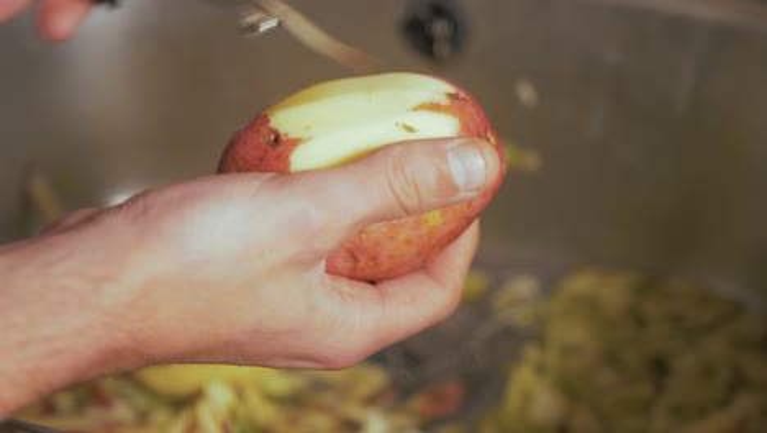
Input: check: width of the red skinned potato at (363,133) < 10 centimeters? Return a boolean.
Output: True
